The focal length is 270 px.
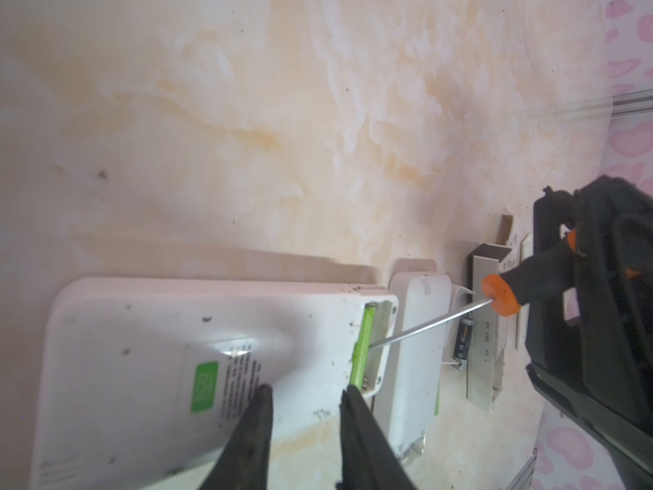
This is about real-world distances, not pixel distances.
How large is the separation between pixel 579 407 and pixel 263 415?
0.143 meters

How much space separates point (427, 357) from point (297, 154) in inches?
5.53

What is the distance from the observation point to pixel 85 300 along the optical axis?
0.193 ft

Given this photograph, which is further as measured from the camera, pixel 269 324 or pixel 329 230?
pixel 329 230

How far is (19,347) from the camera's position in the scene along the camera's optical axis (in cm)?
6.3

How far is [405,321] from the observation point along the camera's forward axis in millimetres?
161

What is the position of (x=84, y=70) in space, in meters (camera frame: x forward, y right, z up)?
(0.064, -0.061, 0.041)

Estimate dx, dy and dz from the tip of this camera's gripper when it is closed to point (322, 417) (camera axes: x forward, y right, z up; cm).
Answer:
(2.5, 0.6, -1.9)

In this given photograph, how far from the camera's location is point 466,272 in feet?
0.792

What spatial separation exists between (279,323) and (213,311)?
0.081 feet

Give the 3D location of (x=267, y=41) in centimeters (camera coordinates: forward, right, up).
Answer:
(9.6, -2.1, 6.8)

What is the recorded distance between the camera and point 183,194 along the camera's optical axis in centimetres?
8.4

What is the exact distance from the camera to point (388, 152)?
0.491 ft

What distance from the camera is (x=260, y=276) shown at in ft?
0.352

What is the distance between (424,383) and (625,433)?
0.280 feet

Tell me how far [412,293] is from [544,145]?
29.8cm

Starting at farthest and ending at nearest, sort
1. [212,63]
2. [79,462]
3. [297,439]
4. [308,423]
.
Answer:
[297,439] > [308,423] > [212,63] > [79,462]

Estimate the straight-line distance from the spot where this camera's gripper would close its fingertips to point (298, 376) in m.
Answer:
0.012

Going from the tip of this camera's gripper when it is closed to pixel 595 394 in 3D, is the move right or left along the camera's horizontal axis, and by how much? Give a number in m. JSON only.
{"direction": "right", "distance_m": 0.114}

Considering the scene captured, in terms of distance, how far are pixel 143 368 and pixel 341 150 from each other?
0.351ft

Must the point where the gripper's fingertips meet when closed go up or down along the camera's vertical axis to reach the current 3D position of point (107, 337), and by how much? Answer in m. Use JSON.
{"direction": "up", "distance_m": 0.030}

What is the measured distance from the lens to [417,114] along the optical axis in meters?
0.162

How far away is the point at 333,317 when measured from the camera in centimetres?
11.2

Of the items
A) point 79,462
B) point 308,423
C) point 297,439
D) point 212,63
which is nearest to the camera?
point 79,462

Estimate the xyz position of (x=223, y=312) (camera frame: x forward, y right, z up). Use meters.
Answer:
(0.080, -0.032, -0.019)

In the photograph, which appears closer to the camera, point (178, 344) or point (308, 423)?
point (178, 344)

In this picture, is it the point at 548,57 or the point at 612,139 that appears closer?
the point at 548,57
